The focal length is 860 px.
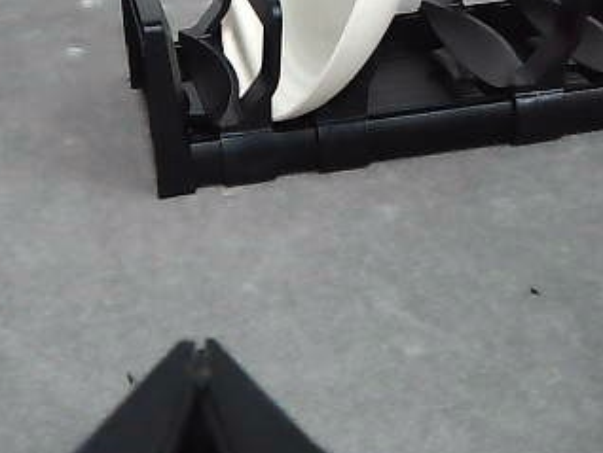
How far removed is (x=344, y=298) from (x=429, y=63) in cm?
18.6

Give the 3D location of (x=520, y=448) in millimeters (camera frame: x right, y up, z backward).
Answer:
(63, -65, -265)

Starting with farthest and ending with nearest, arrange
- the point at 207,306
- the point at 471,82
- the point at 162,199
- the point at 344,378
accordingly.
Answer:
the point at 471,82 > the point at 162,199 > the point at 207,306 > the point at 344,378

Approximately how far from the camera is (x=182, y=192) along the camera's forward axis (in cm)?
36.4

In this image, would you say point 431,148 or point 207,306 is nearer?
point 207,306

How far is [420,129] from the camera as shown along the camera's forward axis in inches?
15.18

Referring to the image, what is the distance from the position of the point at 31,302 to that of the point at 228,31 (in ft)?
0.632

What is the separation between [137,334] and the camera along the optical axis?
0.976 feet

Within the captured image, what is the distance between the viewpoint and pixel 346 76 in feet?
1.082

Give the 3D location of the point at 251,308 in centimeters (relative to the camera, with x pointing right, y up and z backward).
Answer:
(-1.8, -2.9, -31.0)

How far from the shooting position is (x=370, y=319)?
30.7 cm

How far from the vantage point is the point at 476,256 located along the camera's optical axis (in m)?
0.336

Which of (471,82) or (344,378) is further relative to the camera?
(471,82)

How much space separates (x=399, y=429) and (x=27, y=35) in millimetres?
348

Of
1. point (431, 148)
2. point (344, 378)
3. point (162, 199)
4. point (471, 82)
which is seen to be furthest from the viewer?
point (471, 82)

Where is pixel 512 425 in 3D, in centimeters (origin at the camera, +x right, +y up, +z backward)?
(6.3, -6.0, -27.2)

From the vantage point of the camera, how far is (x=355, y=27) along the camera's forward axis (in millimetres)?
311

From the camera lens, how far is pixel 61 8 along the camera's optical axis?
0.532 metres

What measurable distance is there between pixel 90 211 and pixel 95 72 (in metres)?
0.132

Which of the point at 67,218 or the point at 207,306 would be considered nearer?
the point at 207,306

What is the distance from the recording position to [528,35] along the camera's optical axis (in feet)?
1.545

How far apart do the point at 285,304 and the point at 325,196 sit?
2.75 inches

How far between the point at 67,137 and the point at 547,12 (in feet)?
0.838
